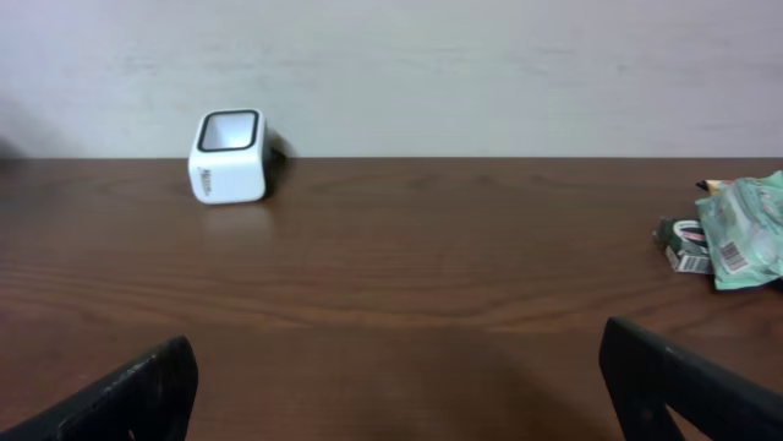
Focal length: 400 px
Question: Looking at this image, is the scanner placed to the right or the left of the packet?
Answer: left

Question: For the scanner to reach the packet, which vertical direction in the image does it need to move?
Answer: down

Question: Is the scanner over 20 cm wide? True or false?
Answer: false

